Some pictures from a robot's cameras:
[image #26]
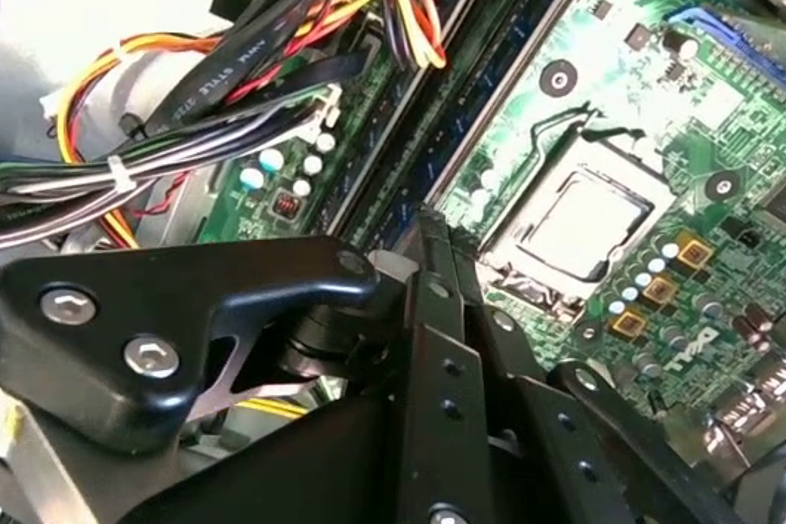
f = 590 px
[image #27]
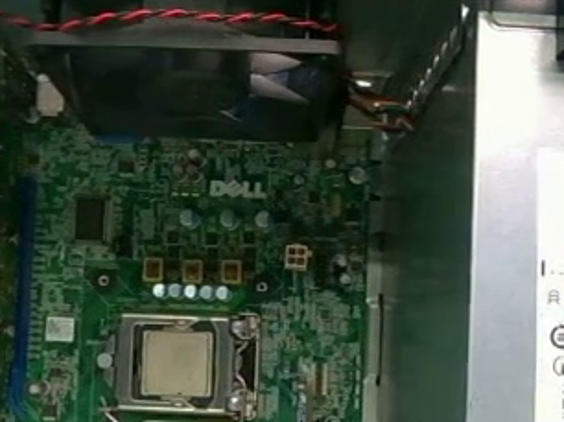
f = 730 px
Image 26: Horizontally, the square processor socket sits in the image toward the right.
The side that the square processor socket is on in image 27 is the left.
